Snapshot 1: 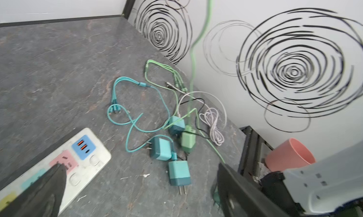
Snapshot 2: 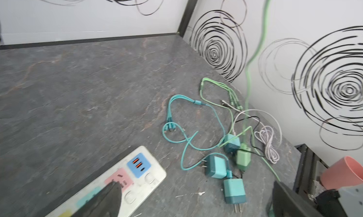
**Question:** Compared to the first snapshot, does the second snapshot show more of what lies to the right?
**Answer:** No

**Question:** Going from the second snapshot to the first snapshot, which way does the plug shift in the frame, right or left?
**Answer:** Left

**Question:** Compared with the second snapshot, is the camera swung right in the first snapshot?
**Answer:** Yes

